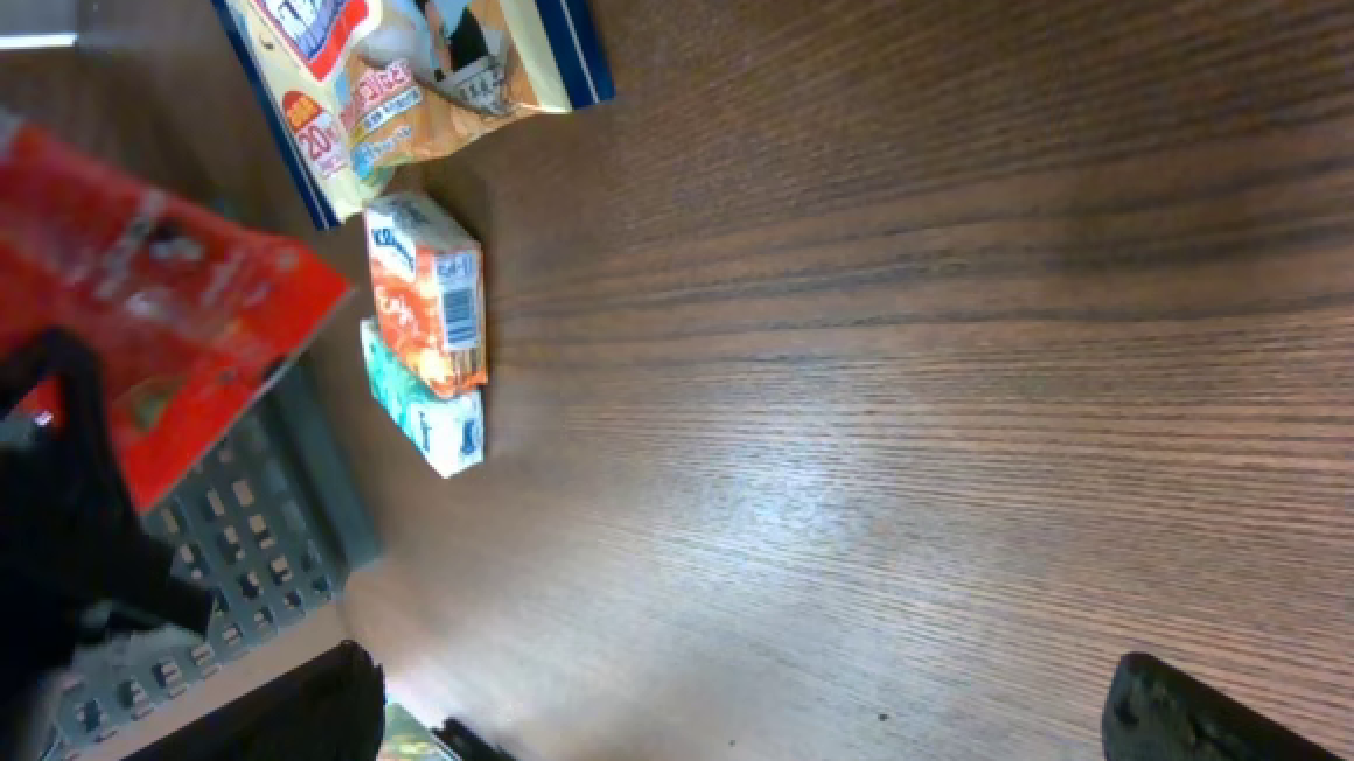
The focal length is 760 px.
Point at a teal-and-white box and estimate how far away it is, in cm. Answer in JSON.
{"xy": [437, 421], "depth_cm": 35.2}
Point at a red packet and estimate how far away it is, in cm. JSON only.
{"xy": [194, 297], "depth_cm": 26.9}
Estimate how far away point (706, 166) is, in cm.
20.2
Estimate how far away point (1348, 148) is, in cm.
10.8
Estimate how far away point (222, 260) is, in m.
0.274
